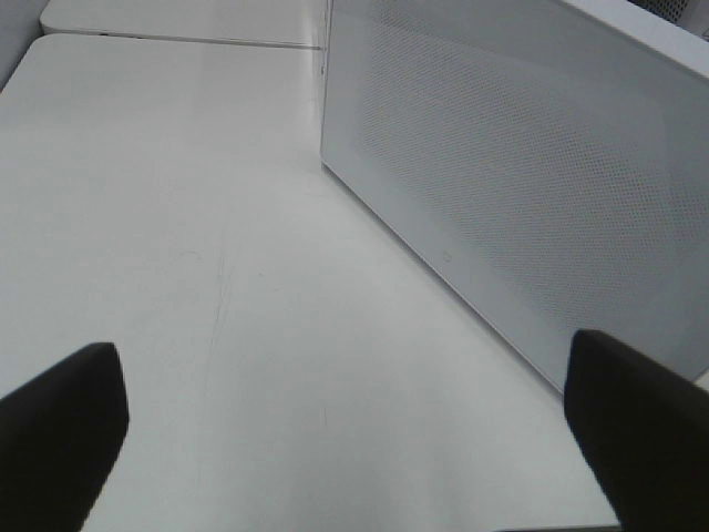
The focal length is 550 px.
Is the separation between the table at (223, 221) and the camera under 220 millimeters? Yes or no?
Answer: No.
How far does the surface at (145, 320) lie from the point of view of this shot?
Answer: 418 millimeters.
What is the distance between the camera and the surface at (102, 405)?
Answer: 110 millimeters.
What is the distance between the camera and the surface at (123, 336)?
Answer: 408 millimeters.
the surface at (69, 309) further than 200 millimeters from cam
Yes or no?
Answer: Yes.
